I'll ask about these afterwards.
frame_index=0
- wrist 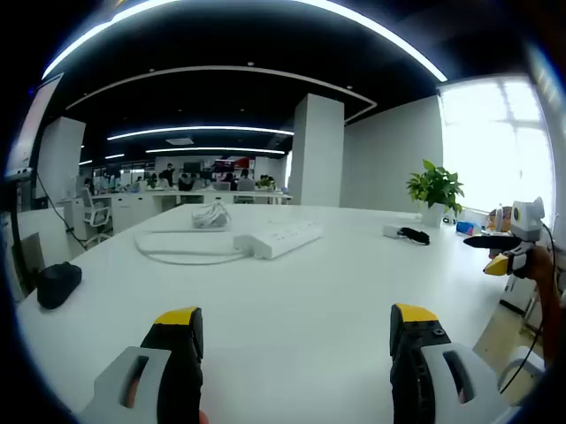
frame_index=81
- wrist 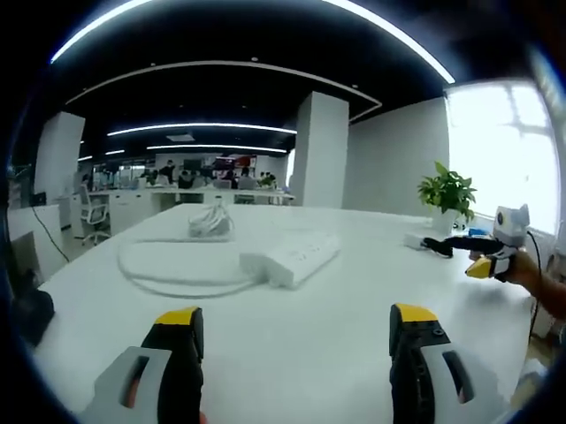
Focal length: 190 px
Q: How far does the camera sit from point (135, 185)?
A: The camera is 297.1 cm from point (135, 185).
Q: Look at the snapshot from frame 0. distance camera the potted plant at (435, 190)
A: Estimated at 75.5 cm.
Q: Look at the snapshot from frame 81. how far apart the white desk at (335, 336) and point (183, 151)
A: 613.8 cm
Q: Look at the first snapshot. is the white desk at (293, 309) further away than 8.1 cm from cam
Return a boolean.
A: true
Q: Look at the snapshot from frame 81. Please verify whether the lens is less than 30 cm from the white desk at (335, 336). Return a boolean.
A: true
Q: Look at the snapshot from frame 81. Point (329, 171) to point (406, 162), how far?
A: Looks like 126.1 cm.
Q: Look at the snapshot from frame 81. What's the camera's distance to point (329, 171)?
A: The depth is 288.9 cm.
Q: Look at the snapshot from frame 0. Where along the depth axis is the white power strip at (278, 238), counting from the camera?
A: The depth is 32.2 cm.
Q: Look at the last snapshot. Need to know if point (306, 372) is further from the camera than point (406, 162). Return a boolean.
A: false
